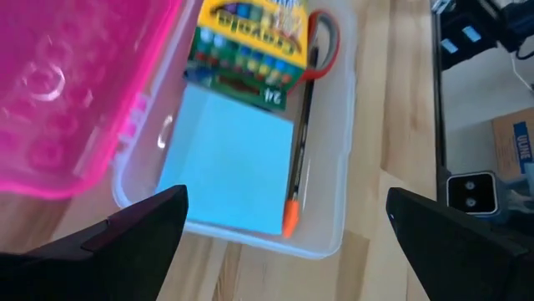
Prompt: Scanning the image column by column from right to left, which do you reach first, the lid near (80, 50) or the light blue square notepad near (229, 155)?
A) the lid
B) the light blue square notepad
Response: B

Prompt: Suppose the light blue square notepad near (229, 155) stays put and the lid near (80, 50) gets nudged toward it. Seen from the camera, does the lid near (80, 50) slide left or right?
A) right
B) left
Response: A

